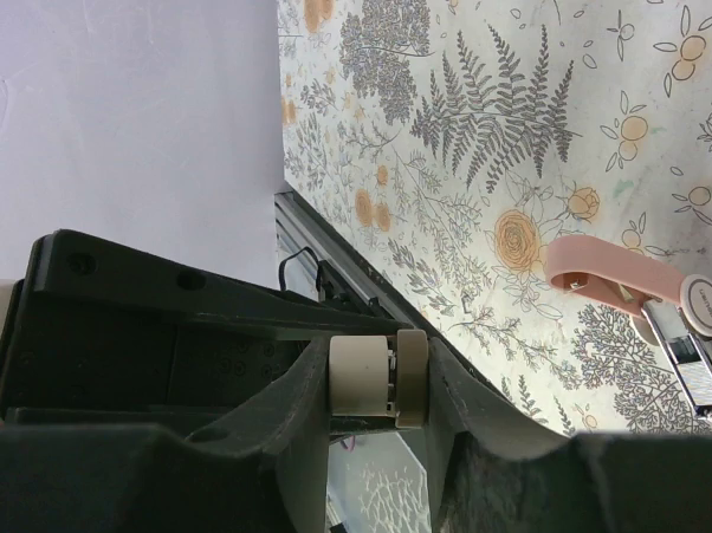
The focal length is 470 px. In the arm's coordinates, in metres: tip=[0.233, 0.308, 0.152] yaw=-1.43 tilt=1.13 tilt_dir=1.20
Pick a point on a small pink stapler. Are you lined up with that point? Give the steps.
Small pink stapler: pixel (679, 312)
Spot straight below the gripper: (584, 289)
Gap right in the image ≈ 0.024 m
Gap up in the image ≈ -0.007 m
Image right, in the arm's axes = (cos(yaw), sin(yaw)) = (cos(-1.43), sin(-1.43)) = (0.140, -0.990)
Image up, in the arm's axes = (-sin(yaw), cos(yaw)) = (0.990, 0.140)
Move = gap right * image right + gap up * image up = 0.024 * (0.140, -0.990) + (-0.007) * (0.990, 0.140) = (-0.004, -0.025) m
Goal = tip + move = (0.233, 0.308) + (-0.004, -0.025) = (0.229, 0.283) m
Distance to move = sqrt((-0.004)^2 + (-0.025)^2) = 0.025 m
Lined up (within 0.02 m)? 0.025 >= 0.02, so no
